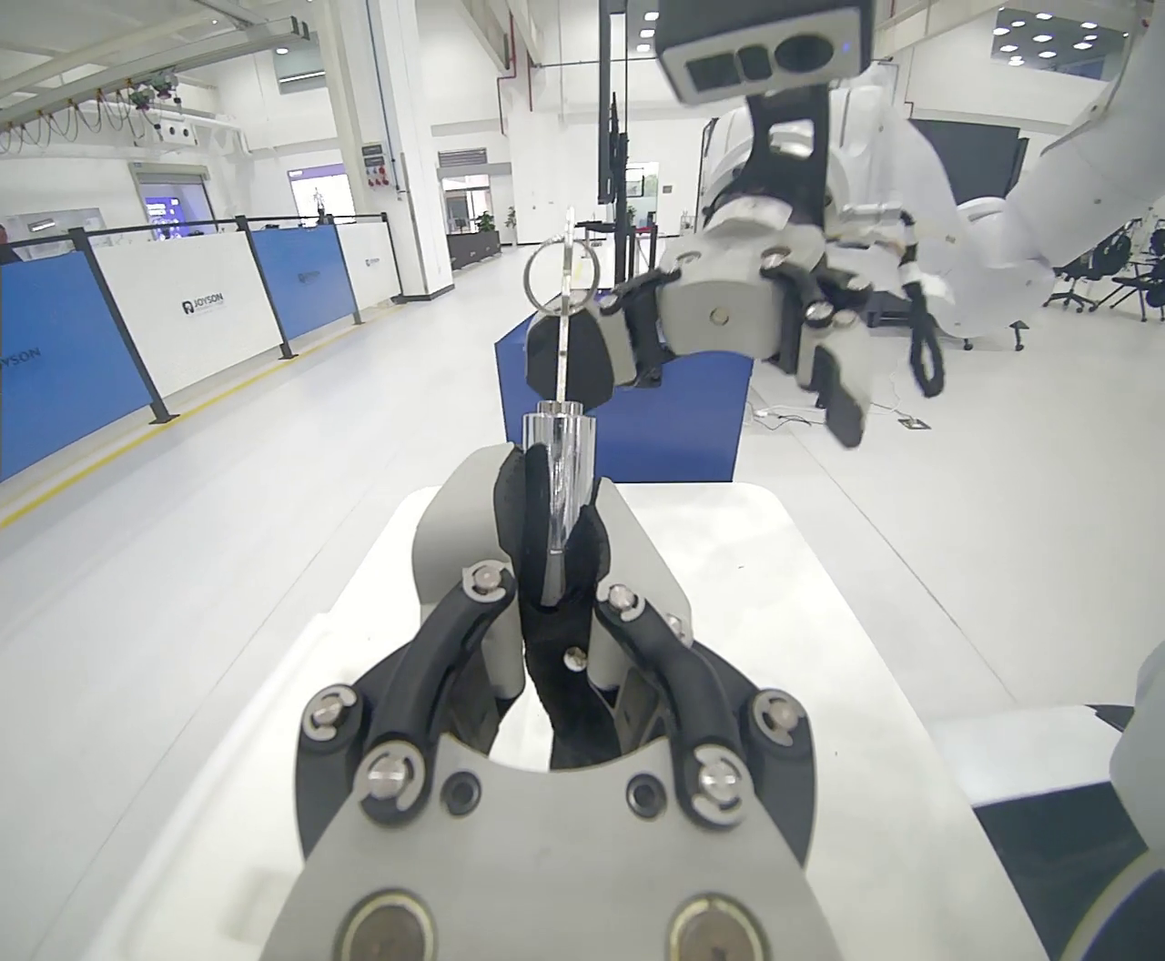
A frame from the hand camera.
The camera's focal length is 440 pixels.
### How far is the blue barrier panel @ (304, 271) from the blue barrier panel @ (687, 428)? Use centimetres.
approx. 472.5 cm

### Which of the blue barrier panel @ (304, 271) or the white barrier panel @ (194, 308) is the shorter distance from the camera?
the white barrier panel

